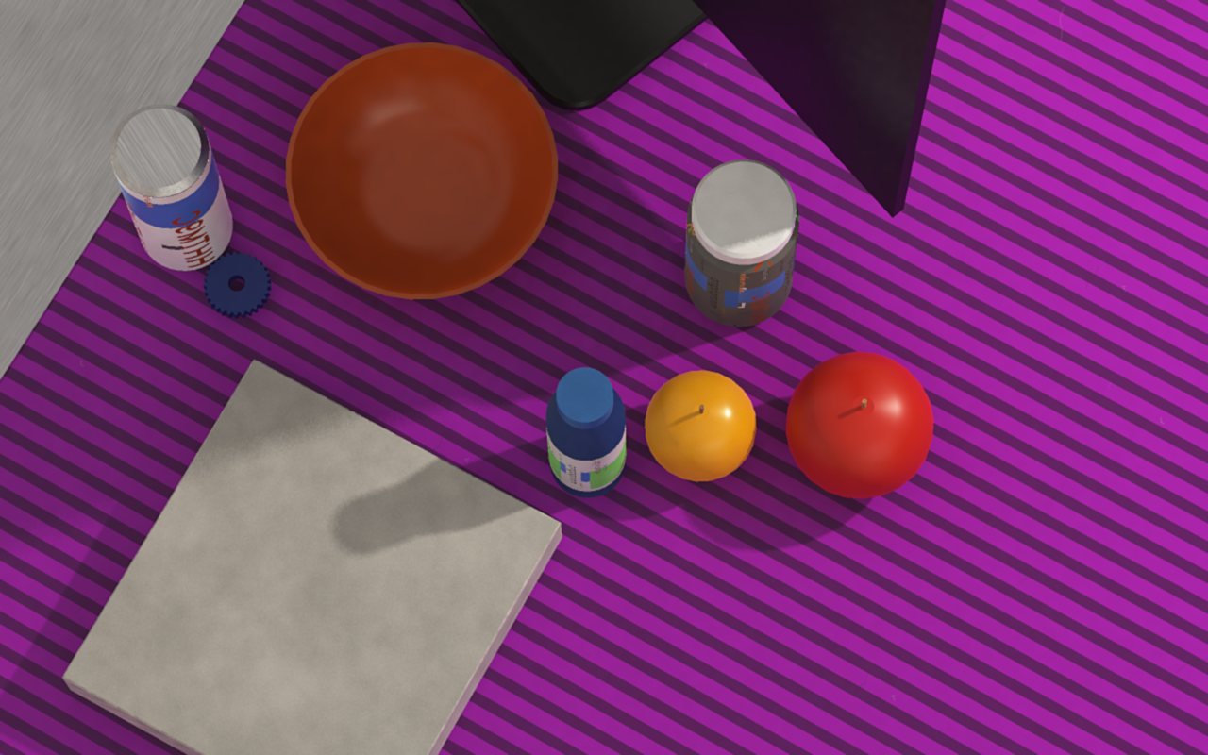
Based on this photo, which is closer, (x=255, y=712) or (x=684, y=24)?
(x=255, y=712)

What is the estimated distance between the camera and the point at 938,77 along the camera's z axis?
2.207m

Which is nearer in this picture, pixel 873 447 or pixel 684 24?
pixel 873 447

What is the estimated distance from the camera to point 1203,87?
86.76 inches

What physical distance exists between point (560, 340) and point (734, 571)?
16.5cm

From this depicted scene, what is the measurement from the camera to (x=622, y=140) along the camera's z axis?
219.7 centimetres

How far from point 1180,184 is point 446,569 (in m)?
0.474

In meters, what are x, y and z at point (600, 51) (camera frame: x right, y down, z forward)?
(-0.002, -0.186, 2.202)

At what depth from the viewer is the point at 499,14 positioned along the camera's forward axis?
2.209 meters

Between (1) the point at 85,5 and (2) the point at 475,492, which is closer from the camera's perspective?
(2) the point at 475,492

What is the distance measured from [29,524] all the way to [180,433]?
0.097 m

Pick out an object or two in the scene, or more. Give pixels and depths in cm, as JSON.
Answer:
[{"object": "gear", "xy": [233, 272], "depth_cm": 216.9}, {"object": "jar", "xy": [741, 243], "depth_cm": 205.0}]

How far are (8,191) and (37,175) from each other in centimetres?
2.6

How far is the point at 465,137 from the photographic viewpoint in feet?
7.197

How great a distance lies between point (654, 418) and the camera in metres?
2.103

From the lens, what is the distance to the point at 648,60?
220.2 cm

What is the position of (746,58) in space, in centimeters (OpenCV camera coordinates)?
(7.9, -17.5, 211.9)

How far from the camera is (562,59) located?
2201 mm
